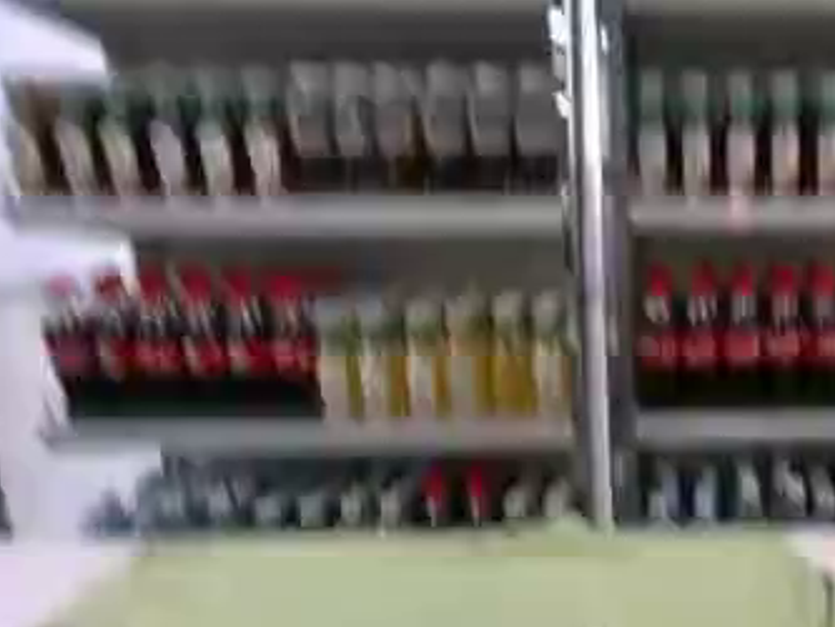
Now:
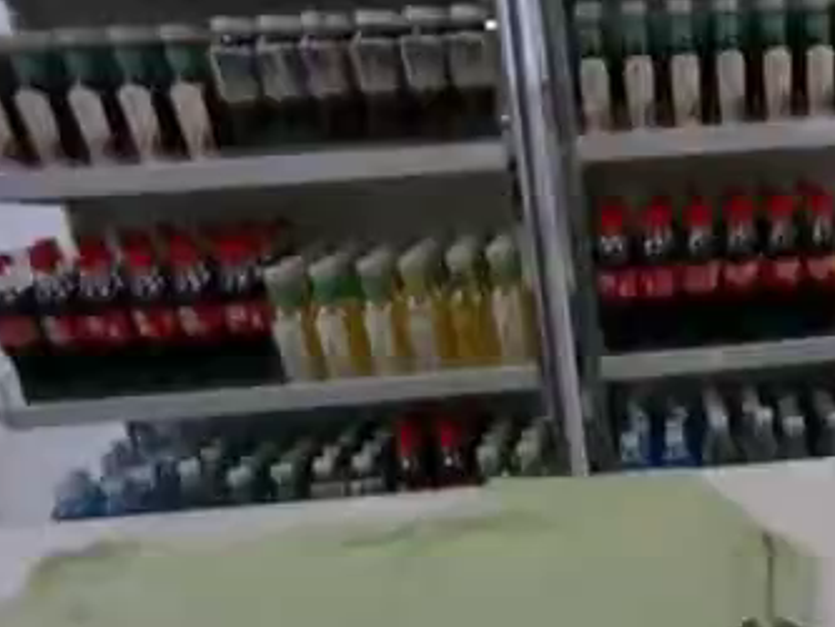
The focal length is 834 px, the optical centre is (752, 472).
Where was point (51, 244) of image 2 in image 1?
[114, 273]
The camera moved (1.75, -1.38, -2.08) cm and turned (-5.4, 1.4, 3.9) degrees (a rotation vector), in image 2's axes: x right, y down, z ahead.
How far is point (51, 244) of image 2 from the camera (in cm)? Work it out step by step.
Same point in image 1: (114, 273)
Lens distortion: too large to triangulate
Estimated depth ≈ 140.1 cm
